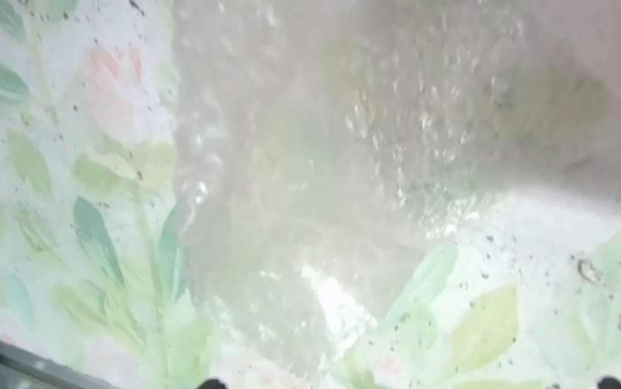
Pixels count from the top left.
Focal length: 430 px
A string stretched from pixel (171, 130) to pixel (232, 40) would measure 0.052 meters.
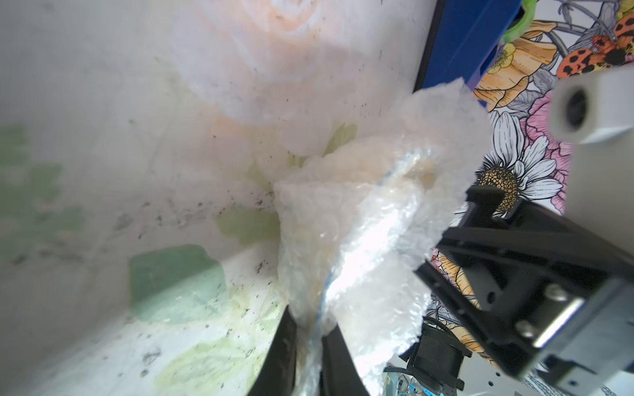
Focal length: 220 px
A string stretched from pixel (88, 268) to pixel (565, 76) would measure 0.744 meters.
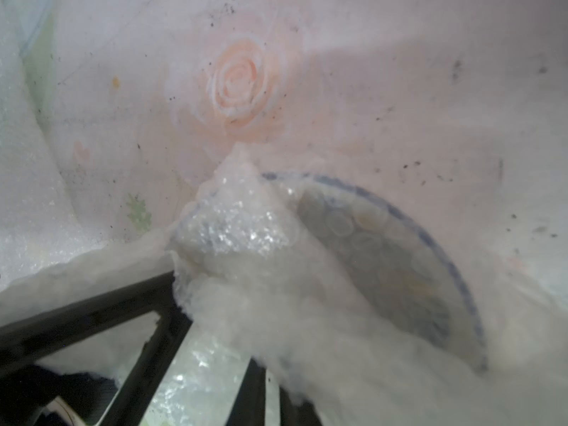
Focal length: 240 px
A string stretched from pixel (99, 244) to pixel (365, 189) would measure 0.207 meters.
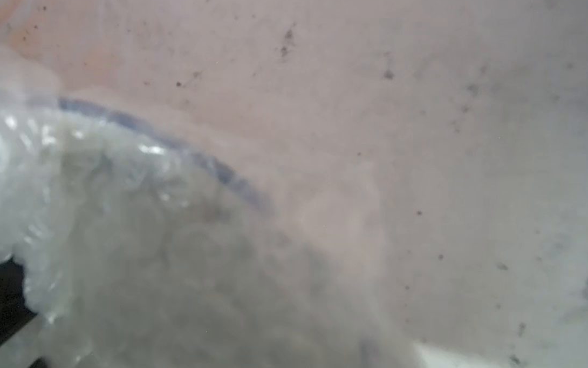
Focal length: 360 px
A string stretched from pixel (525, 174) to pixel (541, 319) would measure 0.038 meters.
